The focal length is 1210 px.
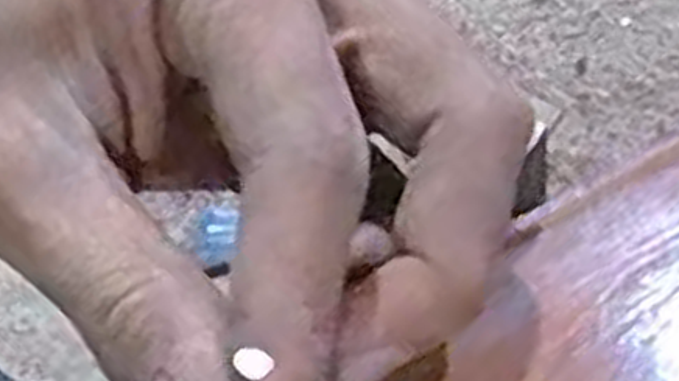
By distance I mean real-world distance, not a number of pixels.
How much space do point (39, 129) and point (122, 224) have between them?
0.021 m

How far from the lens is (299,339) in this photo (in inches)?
6.72

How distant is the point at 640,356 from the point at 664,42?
0.370 m

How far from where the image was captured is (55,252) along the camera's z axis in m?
0.188

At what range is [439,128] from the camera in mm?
190

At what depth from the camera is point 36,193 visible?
19.1 cm

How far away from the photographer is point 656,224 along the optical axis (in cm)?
22.2

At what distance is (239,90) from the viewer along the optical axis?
0.177 metres

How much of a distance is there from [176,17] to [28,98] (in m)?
0.027

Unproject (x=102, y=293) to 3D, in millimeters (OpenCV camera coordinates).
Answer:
(-35, 15, 184)

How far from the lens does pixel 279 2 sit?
0.605ft

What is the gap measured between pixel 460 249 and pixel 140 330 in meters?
0.049

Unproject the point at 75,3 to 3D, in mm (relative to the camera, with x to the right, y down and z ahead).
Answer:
(-41, -29, 194)

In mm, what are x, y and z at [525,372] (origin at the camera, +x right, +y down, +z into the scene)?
(31, 30, 199)

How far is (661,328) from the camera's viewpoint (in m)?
0.206

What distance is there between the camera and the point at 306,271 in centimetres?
17.3
